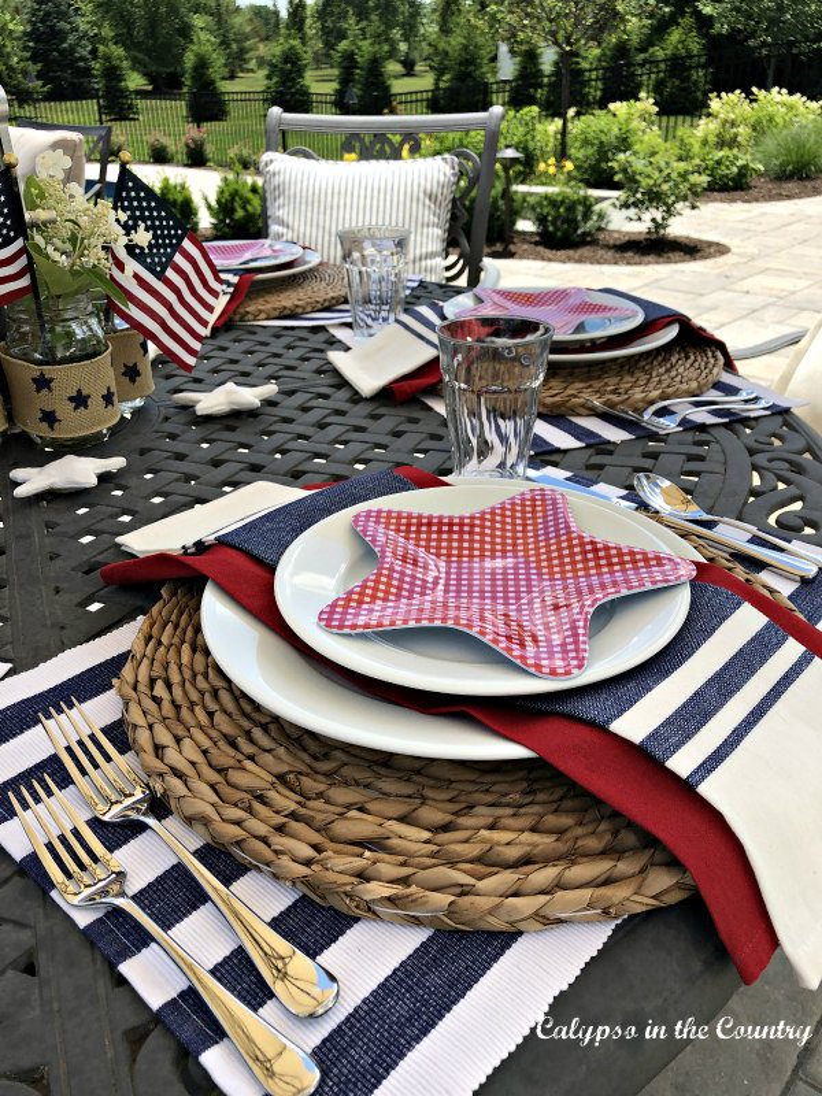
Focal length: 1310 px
[request] how far the woven rattan charger at [377, 803] from the red cloth napkin at [556, 741]
Report lengths in meters. Just the number.
[reply] 0.093
[request] I'd like the distance from the camera to the woven rattan charger at [377, 803]. Report lengths in meters. Just the number.
[reply] 0.640
[request] Point [719, 828] and the white dinner plate at [459, 650]: which is further from the camera?
[reply] white dinner plate at [459, 650]
[request] From where this photo was taken, how far away is the red cloth napkin at [556, 741] in meters? Just the number.
[reply] 0.639
